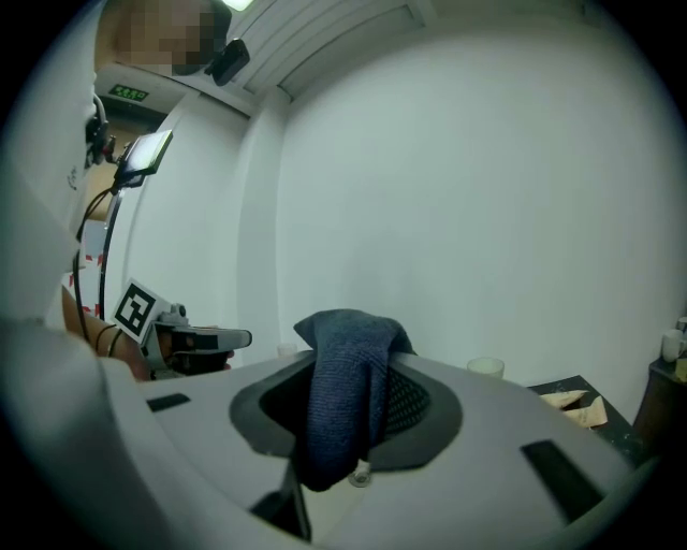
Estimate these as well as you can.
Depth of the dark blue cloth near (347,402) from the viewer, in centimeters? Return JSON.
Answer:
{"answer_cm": 6.7}
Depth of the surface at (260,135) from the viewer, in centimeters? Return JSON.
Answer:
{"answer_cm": 80.2}
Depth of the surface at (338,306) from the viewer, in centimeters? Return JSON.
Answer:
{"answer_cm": 56.4}
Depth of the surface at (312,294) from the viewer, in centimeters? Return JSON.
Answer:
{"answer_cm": 64.1}
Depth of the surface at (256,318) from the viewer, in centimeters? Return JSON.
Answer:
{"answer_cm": 65.6}
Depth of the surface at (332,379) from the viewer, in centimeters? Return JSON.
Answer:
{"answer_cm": 7.2}
